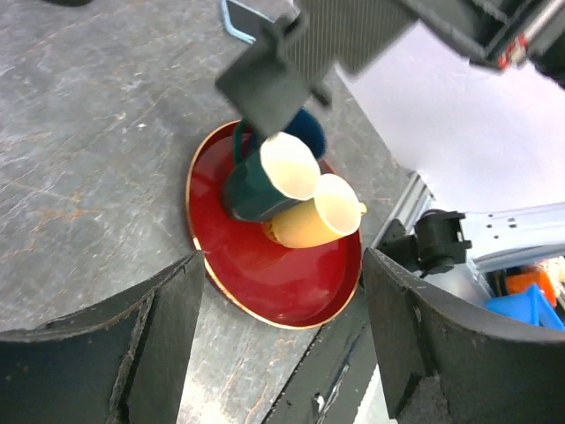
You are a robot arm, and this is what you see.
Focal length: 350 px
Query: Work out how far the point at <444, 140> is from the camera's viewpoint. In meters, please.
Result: 0.770 metres.
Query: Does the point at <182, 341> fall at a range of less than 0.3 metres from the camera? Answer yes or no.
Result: Yes.
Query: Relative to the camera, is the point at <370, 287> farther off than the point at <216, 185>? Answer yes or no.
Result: No.
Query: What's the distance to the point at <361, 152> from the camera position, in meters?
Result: 0.715 metres.
